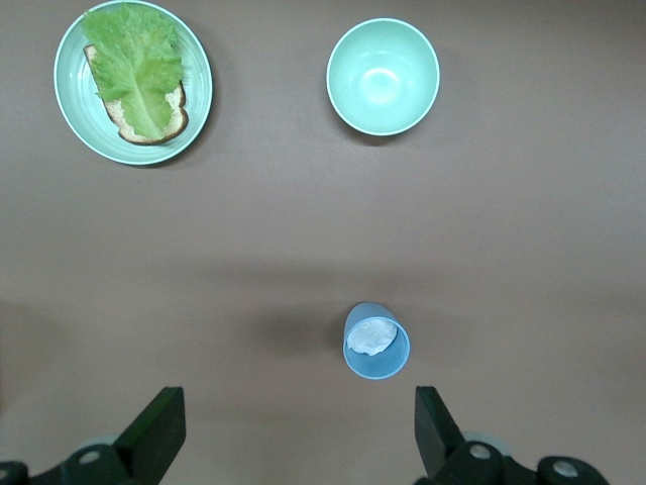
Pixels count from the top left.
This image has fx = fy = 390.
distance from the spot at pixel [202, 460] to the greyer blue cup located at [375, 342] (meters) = 0.331
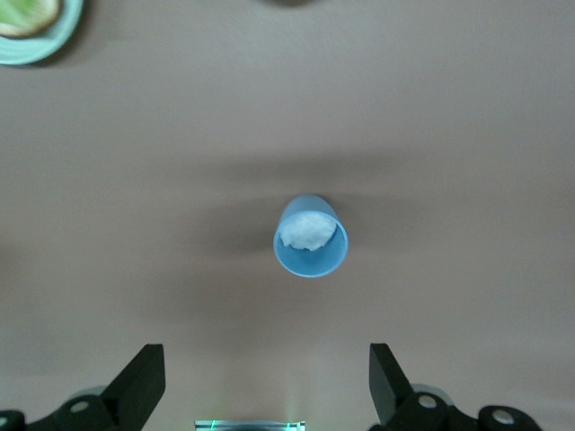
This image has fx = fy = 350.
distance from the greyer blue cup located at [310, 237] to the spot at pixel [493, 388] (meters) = 0.431
